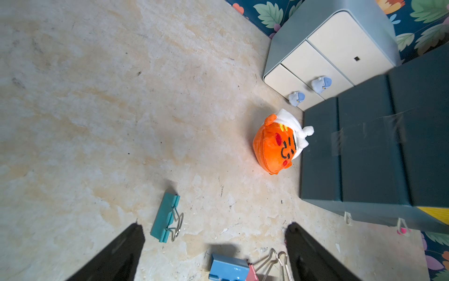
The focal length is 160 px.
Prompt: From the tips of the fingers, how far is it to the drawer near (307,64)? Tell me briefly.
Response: approx 321 mm

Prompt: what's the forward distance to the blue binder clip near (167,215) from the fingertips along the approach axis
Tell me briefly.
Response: It's 73 mm.

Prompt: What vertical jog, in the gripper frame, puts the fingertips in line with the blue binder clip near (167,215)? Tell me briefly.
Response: It's 76 mm down.

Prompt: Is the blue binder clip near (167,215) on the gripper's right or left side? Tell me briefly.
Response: Pretty sure it's left.

